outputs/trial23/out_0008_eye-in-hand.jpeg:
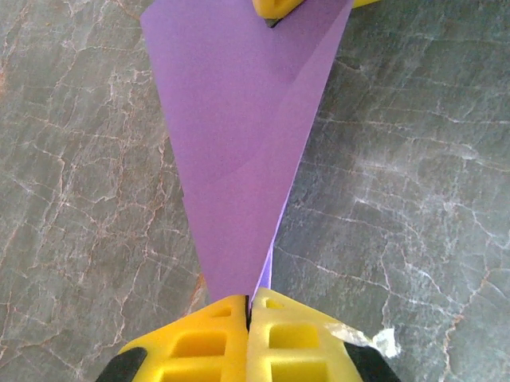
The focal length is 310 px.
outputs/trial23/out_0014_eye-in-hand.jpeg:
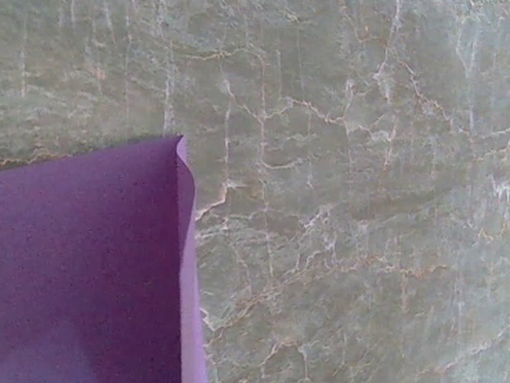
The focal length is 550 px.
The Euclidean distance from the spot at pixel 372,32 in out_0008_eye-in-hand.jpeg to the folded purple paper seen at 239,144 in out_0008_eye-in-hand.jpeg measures 6.4 cm.
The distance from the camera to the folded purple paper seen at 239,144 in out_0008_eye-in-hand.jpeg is 12.4 cm.
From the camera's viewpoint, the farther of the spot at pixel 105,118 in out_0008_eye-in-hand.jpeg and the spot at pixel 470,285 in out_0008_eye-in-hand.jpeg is the spot at pixel 105,118 in out_0008_eye-in-hand.jpeg.
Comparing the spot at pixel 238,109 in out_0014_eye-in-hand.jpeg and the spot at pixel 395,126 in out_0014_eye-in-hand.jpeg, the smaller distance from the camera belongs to the spot at pixel 238,109 in out_0014_eye-in-hand.jpeg.
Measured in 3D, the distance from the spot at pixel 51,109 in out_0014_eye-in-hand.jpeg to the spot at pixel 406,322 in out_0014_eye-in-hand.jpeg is 18.8 cm.
